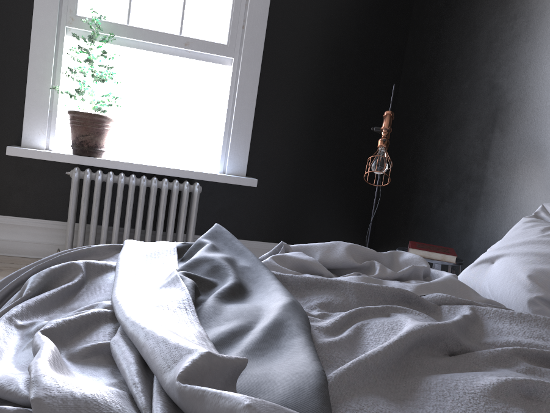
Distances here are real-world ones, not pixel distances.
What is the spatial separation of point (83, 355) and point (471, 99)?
3666mm

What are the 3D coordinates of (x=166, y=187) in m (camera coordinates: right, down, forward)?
(-0.88, -0.16, 4.37)

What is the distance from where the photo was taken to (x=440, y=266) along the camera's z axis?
10.3 ft

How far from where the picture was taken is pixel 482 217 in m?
3.79

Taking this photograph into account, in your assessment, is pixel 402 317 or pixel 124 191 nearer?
pixel 402 317

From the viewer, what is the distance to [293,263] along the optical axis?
2.13 meters

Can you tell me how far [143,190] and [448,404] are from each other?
11.5 feet

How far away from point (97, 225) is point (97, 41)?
146 cm

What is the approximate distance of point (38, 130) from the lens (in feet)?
14.1

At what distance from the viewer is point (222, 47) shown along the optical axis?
461cm

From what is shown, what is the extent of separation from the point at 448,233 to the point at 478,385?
308 centimetres

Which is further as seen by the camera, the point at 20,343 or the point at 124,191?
the point at 124,191

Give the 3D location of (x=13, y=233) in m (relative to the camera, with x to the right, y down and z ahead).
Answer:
(-2.17, 0.23, 4.44)

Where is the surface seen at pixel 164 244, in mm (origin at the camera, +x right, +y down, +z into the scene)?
(-452, 154, 2203)

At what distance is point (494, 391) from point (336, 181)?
13.2ft

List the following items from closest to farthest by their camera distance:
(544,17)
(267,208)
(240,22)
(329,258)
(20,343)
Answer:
(20,343) → (329,258) → (544,17) → (240,22) → (267,208)

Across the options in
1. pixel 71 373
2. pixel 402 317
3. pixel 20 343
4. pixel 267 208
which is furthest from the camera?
pixel 267 208

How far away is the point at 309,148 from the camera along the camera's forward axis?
5.04 meters

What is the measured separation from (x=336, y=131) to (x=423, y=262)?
2.95 meters

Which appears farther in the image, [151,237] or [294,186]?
[294,186]

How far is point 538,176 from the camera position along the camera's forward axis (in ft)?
11.0

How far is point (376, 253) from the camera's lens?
224 cm

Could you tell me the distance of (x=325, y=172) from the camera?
16.8 ft
